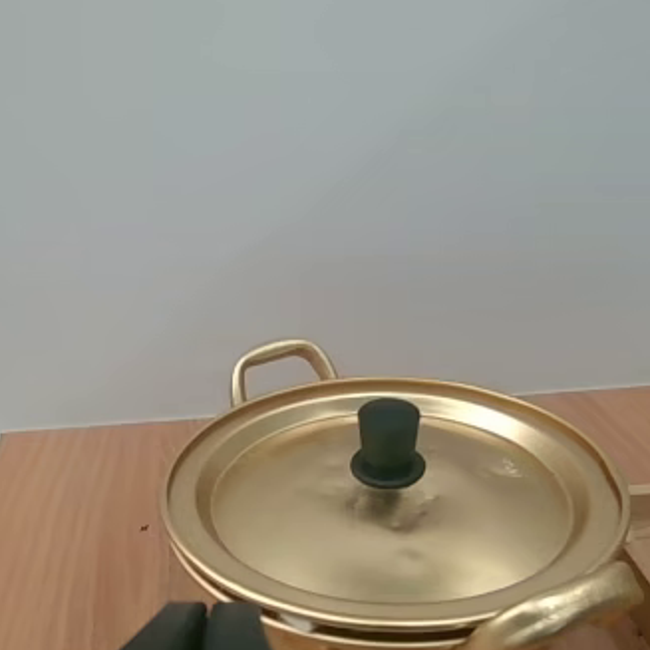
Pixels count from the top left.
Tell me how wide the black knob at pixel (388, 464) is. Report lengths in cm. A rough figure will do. 2 cm wide.
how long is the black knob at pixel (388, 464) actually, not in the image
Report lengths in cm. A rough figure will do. Around 3 cm, longest side.
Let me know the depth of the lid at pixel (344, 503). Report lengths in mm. 277 mm or so.
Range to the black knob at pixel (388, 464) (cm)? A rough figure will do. About 28 cm.
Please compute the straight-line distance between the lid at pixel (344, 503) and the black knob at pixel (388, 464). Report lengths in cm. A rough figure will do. Roughly 2 cm.
